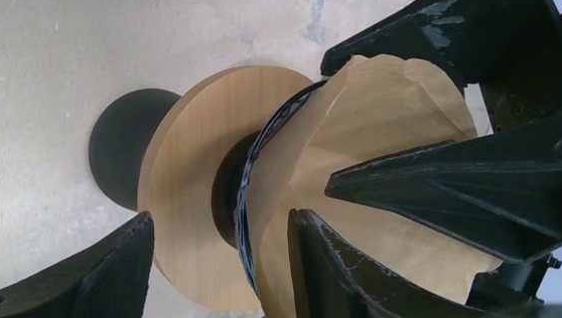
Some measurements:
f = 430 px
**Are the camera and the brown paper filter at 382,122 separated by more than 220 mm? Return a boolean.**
False

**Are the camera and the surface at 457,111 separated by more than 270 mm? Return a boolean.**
False

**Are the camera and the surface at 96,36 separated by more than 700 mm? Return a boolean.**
False

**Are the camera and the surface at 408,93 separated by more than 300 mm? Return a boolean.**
False

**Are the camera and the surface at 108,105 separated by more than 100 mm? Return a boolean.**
True

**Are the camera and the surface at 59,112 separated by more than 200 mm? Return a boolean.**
True

